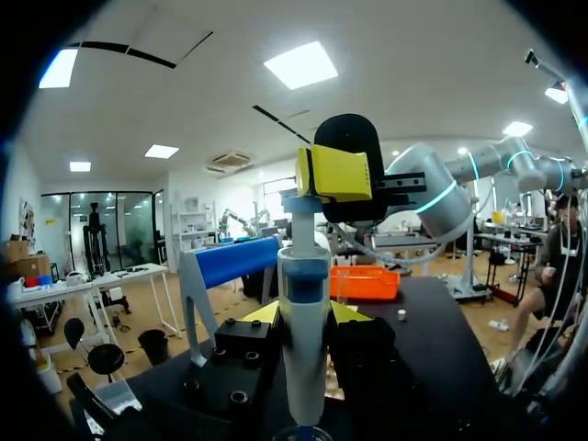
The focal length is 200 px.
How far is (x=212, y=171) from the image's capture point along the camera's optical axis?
4.478 metres

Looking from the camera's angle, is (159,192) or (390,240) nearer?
(390,240)

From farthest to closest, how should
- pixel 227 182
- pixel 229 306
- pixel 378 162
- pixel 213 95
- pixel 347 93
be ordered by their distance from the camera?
pixel 227 182 → pixel 229 306 → pixel 347 93 → pixel 213 95 → pixel 378 162

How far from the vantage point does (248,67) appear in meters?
1.400

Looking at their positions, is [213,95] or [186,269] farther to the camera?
[213,95]

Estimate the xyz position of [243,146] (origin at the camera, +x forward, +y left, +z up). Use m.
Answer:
(3.490, 1.194, 1.653)

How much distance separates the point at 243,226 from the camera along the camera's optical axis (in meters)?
3.025

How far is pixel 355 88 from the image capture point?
1898mm

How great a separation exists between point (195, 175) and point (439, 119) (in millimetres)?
5764

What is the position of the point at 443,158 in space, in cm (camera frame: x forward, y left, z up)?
(410.6, -386.1, 197.4)

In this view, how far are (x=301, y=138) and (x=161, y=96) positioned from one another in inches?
103.09

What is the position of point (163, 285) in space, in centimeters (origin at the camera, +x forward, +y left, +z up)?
(306.9, 281.7, -111.3)

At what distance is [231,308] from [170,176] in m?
3.752

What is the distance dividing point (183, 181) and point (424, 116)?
5481mm

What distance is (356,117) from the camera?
171 mm

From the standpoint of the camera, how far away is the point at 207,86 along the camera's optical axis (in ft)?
5.082

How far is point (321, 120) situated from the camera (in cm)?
277.8

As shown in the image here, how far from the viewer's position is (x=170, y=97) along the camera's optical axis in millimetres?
1498

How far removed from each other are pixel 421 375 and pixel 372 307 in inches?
13.87

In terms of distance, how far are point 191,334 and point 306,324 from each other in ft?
1.185

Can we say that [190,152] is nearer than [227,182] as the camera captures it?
Yes

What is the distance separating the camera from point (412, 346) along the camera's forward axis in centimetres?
34.8

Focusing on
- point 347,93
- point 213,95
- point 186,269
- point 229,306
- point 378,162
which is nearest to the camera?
point 378,162
